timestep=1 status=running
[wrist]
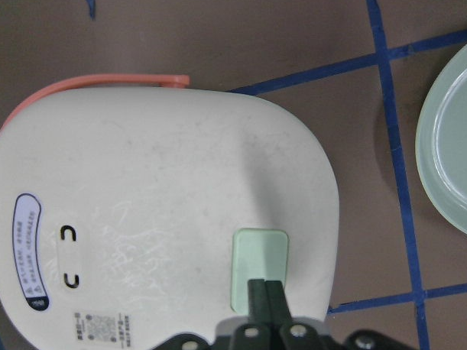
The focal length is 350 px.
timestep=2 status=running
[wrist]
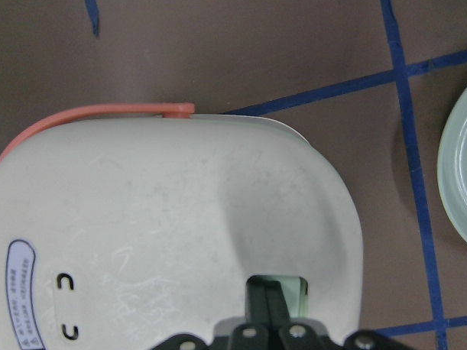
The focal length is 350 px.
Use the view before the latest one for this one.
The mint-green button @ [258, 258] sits 168 millimeters from the camera.
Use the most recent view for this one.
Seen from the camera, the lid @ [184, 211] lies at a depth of 149 millimeters.
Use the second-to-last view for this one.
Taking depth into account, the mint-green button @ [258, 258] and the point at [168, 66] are 230 millimeters apart.
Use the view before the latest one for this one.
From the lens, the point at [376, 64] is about 312 millimeters away.
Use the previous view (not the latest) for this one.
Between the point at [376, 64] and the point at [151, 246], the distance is 257 millimeters.
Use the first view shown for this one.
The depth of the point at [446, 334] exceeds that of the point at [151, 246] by 194 millimeters.
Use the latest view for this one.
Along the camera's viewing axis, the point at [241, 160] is 147 millimeters out.
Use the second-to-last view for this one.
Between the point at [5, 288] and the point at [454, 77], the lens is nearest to the point at [5, 288].
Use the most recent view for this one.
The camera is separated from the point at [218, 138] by 152 millimeters.
